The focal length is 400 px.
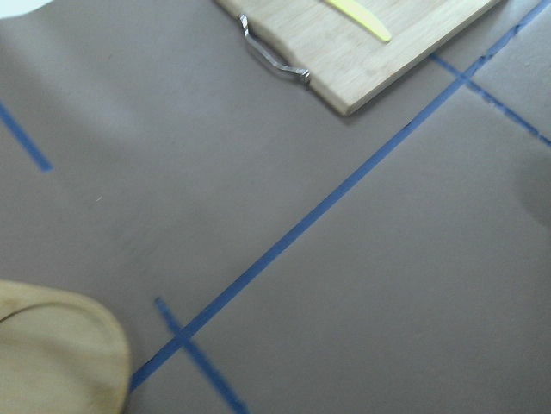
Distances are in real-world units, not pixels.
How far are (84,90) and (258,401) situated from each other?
351 millimetres

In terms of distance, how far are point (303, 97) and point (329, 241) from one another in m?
0.167

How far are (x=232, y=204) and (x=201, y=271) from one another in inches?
2.72

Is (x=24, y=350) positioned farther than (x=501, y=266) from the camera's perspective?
No

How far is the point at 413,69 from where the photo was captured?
46.4 cm

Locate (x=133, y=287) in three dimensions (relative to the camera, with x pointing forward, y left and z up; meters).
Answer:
(0.340, 0.121, -0.066)

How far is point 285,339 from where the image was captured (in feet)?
1.082

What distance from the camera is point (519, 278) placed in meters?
0.364

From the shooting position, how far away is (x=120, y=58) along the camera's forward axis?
1.455 ft

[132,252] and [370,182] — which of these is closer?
[132,252]

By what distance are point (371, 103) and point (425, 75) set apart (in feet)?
0.266

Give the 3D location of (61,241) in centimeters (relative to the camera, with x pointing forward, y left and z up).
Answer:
(35.3, 18.9, -2.9)

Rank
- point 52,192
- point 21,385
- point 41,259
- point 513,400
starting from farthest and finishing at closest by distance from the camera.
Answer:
point 52,192, point 41,259, point 513,400, point 21,385

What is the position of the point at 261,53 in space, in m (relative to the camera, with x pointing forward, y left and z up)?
(0.454, 0.017, 0.176)

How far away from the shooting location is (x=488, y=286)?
359 millimetres

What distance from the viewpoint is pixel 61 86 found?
16.65 inches

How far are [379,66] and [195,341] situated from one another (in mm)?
340

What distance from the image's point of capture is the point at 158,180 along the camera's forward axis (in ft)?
1.261

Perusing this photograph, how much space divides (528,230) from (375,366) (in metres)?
0.203

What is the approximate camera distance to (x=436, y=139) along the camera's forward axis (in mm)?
424

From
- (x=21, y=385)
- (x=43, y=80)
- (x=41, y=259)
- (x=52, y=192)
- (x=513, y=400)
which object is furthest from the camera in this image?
(x=43, y=80)

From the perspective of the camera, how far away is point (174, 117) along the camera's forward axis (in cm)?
41.6
